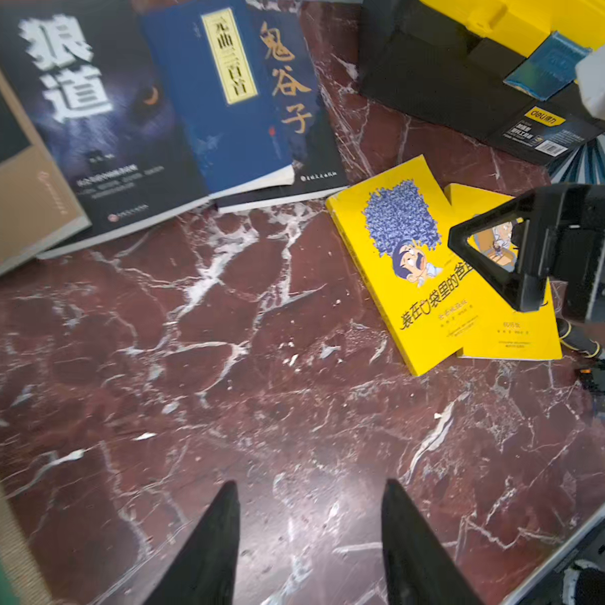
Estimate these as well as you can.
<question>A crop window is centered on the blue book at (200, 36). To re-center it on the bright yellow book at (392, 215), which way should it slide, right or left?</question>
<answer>Right</answer>
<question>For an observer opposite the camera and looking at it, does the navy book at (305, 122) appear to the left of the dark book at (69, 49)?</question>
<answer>Yes</answer>
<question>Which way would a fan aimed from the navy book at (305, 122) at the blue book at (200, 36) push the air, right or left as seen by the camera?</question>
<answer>Left</answer>
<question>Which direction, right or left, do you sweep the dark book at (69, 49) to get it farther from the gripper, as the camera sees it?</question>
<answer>Left</answer>
